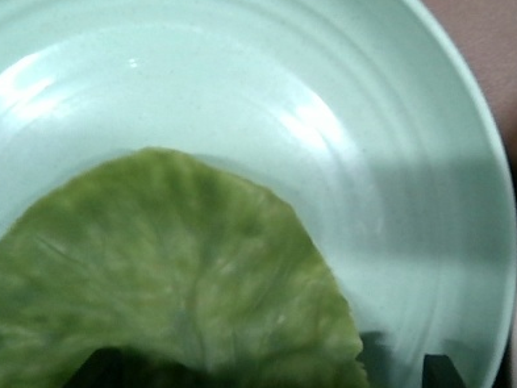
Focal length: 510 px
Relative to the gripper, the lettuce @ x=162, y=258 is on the left.
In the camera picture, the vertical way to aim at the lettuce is up.
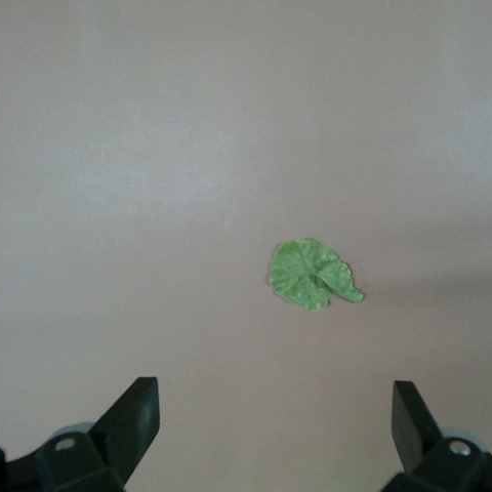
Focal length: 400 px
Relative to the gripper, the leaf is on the right.
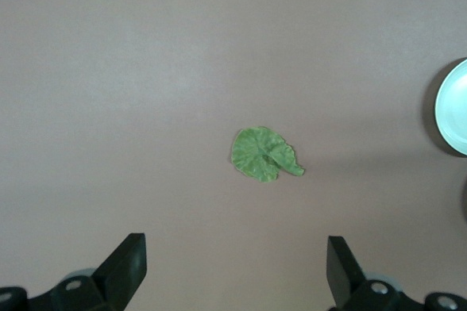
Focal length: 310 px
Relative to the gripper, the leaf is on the right.
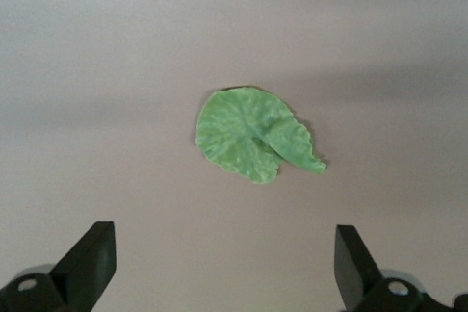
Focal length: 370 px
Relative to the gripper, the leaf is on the right.
